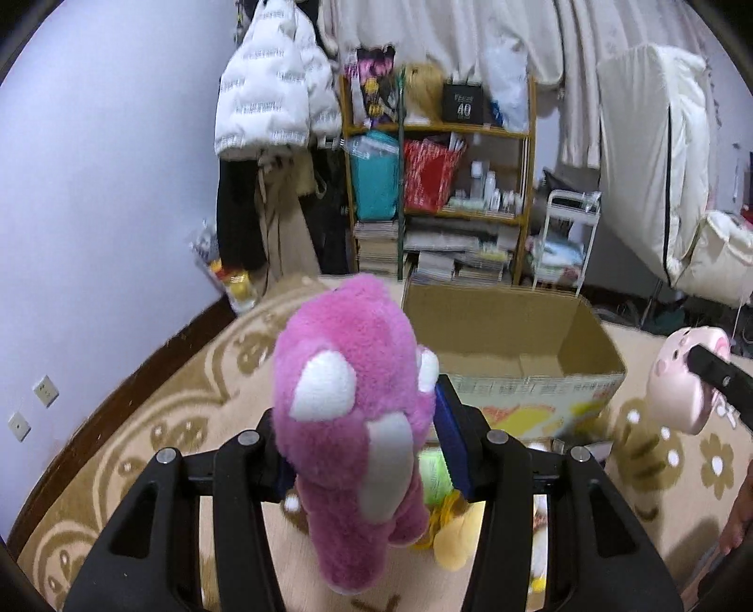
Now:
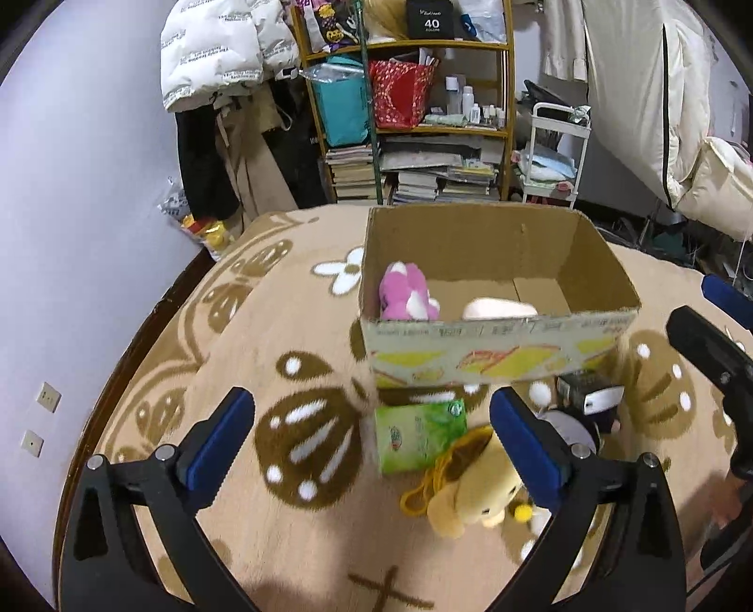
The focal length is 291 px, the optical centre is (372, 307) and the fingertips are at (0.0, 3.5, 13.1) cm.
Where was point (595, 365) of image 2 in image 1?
[587, 427]
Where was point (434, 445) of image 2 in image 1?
[444, 485]
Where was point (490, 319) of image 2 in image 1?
[498, 378]
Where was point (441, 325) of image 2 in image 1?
[459, 379]
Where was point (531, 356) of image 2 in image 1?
[530, 415]
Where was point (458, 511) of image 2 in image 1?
[462, 542]
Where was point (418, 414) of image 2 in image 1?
[432, 460]
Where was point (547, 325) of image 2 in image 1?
[544, 386]
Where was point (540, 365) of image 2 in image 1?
[538, 426]
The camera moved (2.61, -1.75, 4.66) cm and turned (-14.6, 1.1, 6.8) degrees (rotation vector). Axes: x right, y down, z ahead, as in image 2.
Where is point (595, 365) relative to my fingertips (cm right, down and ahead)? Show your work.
Same point in image 1: (587, 427)
Lens distortion: too large to triangulate
Depth ≈ 23.8 cm
Right of the camera ≈ 23.8 cm
Down from the camera ≈ 6.2 cm
From the fingertips = (right, down, depth) - fingertips = (23.8, 6.2, 23.8) - (0.0, 3.5, 13.1) = (23.8, 2.7, 10.7) cm
Between the fingers? no
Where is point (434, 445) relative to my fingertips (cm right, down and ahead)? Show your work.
Same point in image 1: (444, 485)
Lens distortion: too large to triangulate
Depth ≈ 20.3 cm
Right of the camera ≈ 4.8 cm
Down from the camera ≈ 10.6 cm
From the fingertips = (right, down, depth) - fingertips = (4.8, 10.6, 20.3) - (0.0, 3.5, 13.1) = (4.8, 7.1, 7.2) cm
Between the fingers? no
